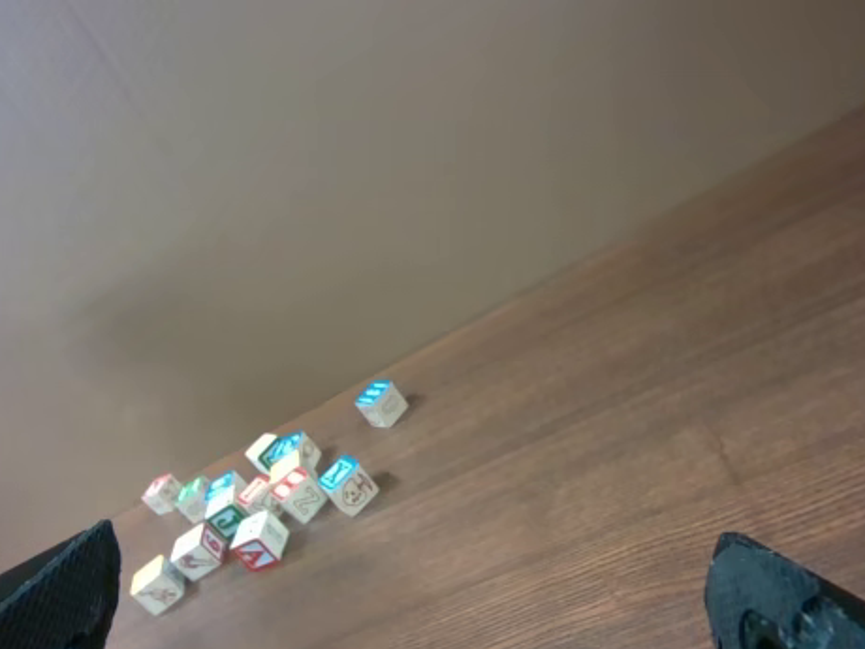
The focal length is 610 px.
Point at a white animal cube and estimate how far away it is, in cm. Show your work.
Position in the image: (158, 582)
Edges: (140, 603), (175, 568)
Size in pixels = √((175 − 140)² + (603 − 568)²) = 49 px
Actual size ≈ 3.9 cm
Depth = focal length × actual size / size in pixels = 610 × 3.9 / 49 = 48.6 cm
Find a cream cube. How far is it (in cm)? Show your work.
Position in the image: (196, 557)
Edges: (177, 567), (218, 537)
Size in pixels = √((218 − 177)² + (567 − 537)²) = 51 px
Actual size ≈ 4.1 cm
Depth = focal length × actual size / size in pixels = 610 × 4.1 / 51 = 49.0 cm
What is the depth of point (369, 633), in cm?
35.8
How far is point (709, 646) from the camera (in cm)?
24.5
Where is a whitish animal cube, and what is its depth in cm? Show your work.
Position in the image: (258, 546)
Edges: (241, 561), (281, 521)
Size in pixels = √((281 − 241)² + (561 − 521)²) = 57 px
Actual size ≈ 4.2 cm
Depth = focal length × actual size / size in pixels = 610 × 4.2 / 57 = 44.9 cm
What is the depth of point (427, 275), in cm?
62.0
